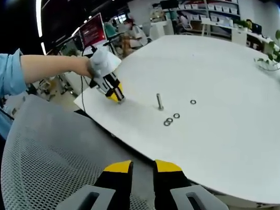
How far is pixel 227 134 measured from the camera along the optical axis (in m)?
0.208

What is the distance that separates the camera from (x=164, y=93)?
1.260 feet

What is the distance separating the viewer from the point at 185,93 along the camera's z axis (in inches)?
14.01

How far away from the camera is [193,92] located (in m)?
0.345

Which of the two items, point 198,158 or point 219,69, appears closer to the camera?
point 198,158

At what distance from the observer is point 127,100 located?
415 mm

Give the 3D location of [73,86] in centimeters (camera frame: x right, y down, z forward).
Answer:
(-143.1, -42.7, 203.2)

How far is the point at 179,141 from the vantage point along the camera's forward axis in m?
0.245

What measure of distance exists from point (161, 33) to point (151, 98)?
12.781ft

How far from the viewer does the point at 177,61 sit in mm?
535

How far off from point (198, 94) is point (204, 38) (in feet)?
2.907

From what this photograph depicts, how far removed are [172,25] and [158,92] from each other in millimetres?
4223

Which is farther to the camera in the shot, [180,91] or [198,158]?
[180,91]

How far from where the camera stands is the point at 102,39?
67.2cm

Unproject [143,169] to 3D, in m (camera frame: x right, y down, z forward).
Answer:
(0.010, 0.151, 0.224)

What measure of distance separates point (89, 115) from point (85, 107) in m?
0.078

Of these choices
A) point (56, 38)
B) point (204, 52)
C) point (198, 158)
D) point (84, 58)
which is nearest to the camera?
point (198, 158)
